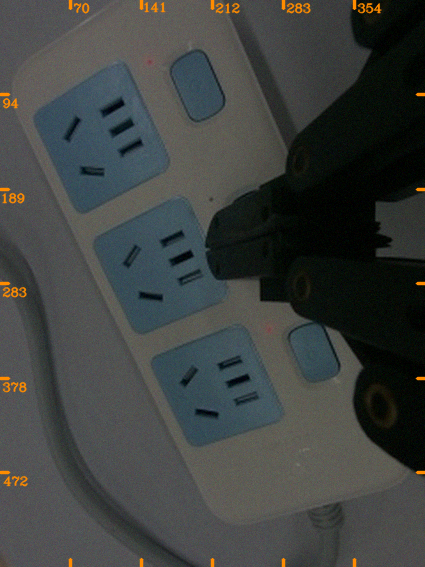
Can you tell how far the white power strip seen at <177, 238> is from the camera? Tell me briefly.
Approximately 4.5 inches.
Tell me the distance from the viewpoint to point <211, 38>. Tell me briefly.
Estimated at 4.1 inches.
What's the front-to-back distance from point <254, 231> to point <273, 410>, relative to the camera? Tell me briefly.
1.6 inches behind.
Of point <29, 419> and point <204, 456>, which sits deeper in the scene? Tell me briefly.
Point <29, 419> is further.
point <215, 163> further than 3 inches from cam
Yes.
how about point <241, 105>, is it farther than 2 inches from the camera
Yes.
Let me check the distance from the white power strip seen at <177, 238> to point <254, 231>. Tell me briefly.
1.6 inches
